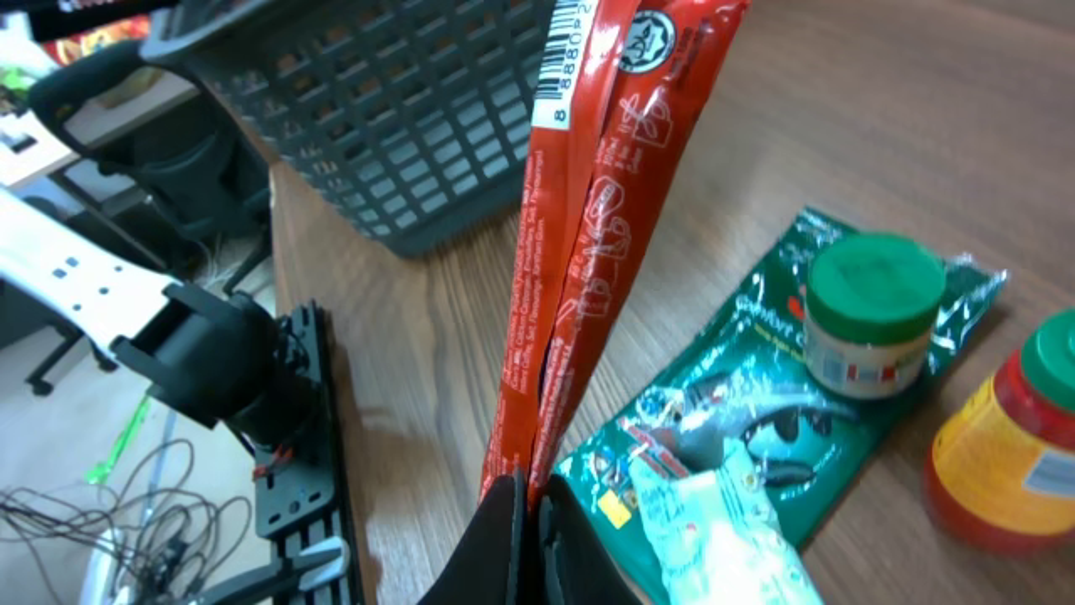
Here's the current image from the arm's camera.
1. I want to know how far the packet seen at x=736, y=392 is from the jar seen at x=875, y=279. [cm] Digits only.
11.1
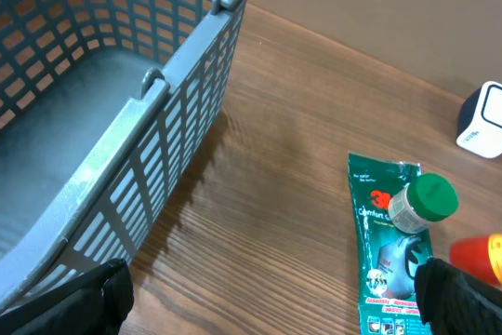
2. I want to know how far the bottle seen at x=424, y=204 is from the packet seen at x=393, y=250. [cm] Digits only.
8.8
